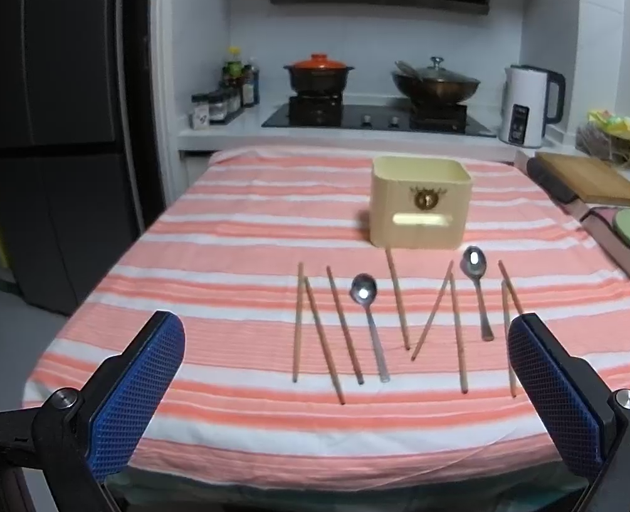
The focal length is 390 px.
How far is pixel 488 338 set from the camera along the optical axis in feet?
1.463

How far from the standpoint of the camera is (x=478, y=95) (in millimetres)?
1461

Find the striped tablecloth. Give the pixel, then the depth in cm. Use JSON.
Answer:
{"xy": [247, 222], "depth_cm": 72.3}

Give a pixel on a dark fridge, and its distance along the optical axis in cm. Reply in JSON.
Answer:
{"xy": [46, 103], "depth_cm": 102.7}

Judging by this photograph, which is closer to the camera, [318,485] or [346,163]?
[318,485]

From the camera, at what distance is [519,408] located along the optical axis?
34.1 cm

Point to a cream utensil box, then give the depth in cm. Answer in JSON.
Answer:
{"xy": [420, 202], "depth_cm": 59.0}

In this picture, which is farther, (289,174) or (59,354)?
(289,174)

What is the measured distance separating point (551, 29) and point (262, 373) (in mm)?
1443

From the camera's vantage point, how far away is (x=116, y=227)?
3.991 ft

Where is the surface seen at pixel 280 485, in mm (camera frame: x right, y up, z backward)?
(-36, -220, -321)

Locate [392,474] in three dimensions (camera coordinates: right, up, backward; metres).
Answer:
(0.067, -0.204, -0.312)

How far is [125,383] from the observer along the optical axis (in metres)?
0.083

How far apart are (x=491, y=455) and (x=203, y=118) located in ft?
3.783

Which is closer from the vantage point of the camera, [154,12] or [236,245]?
[236,245]

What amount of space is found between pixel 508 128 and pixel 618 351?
83.2 centimetres

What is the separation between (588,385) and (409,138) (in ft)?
3.527

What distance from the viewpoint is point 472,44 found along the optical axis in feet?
4.428

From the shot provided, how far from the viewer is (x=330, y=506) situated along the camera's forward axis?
34.4 cm

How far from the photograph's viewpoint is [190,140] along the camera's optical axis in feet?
3.613
